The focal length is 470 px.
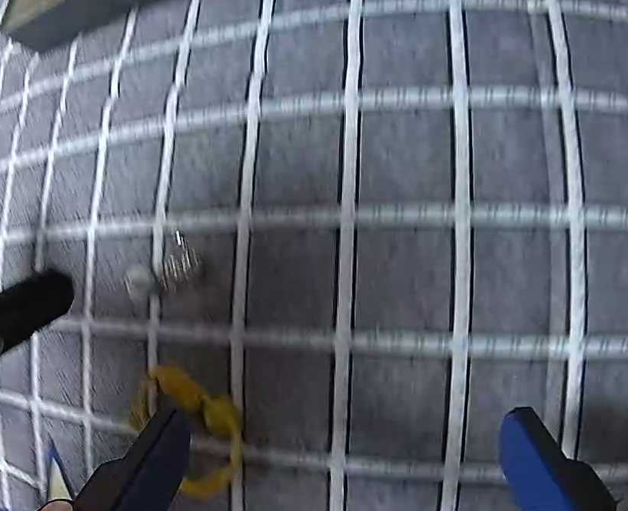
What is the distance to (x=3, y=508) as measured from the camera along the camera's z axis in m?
0.215

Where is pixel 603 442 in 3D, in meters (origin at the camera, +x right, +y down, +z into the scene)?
(0.099, 0.063, 0.131)

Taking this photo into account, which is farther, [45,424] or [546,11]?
[45,424]

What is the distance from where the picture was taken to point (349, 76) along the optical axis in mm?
176

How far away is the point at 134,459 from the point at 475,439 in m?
0.111

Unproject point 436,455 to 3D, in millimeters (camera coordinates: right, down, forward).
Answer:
(42, 69, 149)

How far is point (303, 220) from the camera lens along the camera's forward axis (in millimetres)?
174

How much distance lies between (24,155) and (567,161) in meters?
0.271

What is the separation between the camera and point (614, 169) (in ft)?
0.463

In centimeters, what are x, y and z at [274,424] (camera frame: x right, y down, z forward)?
(-1.5, 6.2, 16.8)

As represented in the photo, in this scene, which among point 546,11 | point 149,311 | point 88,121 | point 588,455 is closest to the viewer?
point 588,455

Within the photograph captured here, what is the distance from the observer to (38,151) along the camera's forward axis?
0.229 metres

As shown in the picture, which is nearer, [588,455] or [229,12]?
[588,455]

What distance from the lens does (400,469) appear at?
0.152 meters

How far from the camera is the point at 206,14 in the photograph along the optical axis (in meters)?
0.202

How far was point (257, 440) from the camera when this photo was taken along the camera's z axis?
0.170 meters

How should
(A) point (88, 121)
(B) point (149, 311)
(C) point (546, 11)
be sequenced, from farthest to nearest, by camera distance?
1. (A) point (88, 121)
2. (B) point (149, 311)
3. (C) point (546, 11)

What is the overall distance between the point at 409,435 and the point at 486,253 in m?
0.068

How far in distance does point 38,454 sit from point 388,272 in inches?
8.09

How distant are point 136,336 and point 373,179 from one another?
0.118 meters

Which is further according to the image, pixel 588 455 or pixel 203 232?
pixel 203 232

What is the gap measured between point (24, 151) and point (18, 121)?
0.087 feet

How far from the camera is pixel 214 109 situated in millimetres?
193
